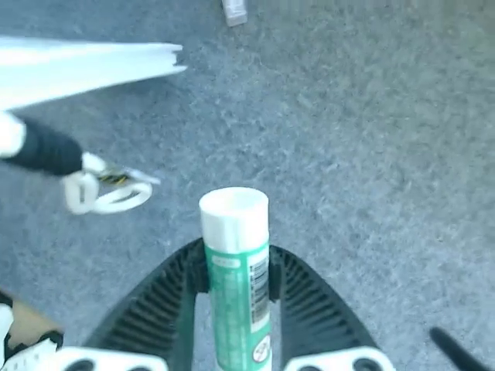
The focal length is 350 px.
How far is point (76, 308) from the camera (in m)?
0.290
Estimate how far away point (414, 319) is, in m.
0.283
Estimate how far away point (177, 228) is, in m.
0.287
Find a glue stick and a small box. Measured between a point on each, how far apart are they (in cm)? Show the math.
Glue stick: at (236, 270), depth ≈ 11.3 cm
Small box: at (233, 11), depth ≈ 28.8 cm
Difference across the image ≈ 17.1 cm
Depth difference = 28.8 - 11.3 = 17.5 cm
Distance = √(difference across the image² + depth difference²) = √(17.1² + 17.5²) = 24.5 cm
